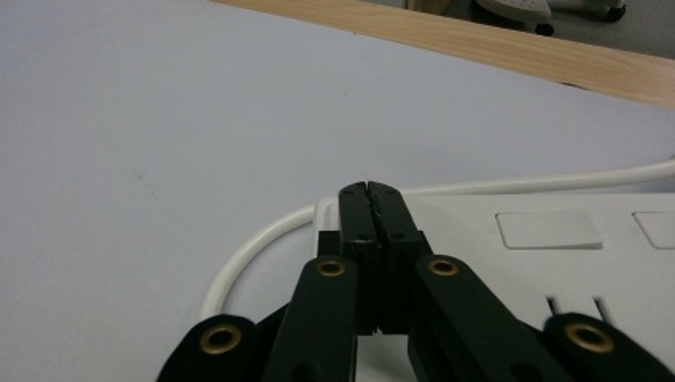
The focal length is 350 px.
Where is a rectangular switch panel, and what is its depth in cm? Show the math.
Pixel: (548, 228)
Edge pixels: (501, 232), (596, 228)
Size in the image = sqrt((596 - 501)**2 + (232 - 228)**2) = 95 px
Real size ~ 3.0 cm
Distance from the camera = focal length * real size / size in the image = 350 * 3.0 / 95 = 11.1 cm
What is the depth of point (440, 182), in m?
0.159
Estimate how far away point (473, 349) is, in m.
0.050
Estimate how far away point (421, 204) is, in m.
0.101
